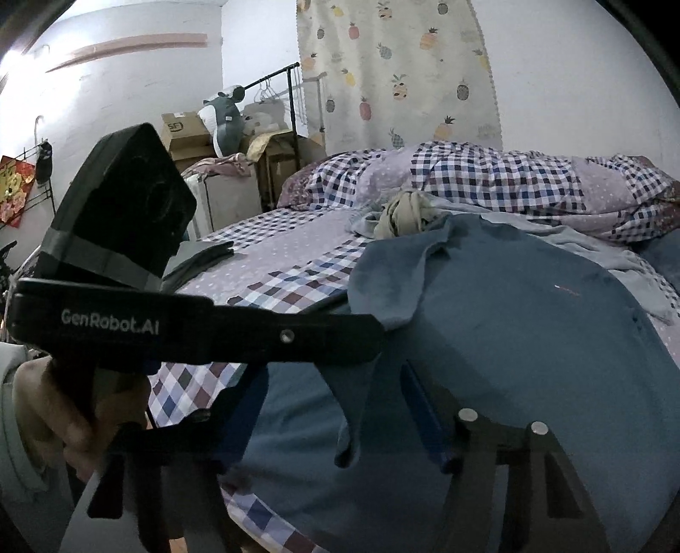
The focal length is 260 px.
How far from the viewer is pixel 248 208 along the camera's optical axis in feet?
4.551

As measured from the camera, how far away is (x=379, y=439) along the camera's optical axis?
0.622ft

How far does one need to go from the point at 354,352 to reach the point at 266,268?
0.424m

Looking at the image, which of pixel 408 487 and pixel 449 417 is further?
pixel 408 487

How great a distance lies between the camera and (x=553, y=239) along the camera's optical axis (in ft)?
1.618

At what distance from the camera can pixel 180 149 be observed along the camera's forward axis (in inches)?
49.68

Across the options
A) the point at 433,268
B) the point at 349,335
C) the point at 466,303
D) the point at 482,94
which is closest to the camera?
the point at 349,335

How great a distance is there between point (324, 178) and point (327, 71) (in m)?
0.953

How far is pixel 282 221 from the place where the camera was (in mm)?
922

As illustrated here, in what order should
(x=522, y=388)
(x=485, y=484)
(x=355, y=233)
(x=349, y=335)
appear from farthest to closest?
(x=355, y=233), (x=522, y=388), (x=349, y=335), (x=485, y=484)

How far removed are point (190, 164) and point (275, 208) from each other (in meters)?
0.664

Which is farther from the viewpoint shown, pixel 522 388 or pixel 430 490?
pixel 522 388

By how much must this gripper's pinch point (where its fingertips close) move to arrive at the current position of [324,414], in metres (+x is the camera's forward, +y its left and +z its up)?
(0.086, 0.011, -0.069)

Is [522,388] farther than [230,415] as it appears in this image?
Yes

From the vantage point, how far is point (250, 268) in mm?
506

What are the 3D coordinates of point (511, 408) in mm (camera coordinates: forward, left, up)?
(180, -158, -101)

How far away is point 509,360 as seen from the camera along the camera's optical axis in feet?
0.751

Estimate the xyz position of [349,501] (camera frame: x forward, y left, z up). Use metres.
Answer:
(0.150, -0.011, -0.153)

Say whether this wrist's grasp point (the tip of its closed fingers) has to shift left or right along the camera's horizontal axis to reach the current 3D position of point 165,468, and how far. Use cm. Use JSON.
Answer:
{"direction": "left", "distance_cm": 4.6}

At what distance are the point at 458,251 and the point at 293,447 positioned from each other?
450 millimetres

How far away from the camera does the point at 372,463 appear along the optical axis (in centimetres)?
17.4

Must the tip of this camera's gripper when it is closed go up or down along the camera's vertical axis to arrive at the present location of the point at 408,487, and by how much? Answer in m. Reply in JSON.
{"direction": "down", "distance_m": 0.106}

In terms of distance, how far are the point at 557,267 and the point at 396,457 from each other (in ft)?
1.555

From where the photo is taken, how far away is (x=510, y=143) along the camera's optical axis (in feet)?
3.002

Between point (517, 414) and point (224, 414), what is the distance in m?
0.231

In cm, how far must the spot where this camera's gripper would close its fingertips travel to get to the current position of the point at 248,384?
5.2

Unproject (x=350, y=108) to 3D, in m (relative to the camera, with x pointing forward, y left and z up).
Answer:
(1.286, -0.091, 1.124)
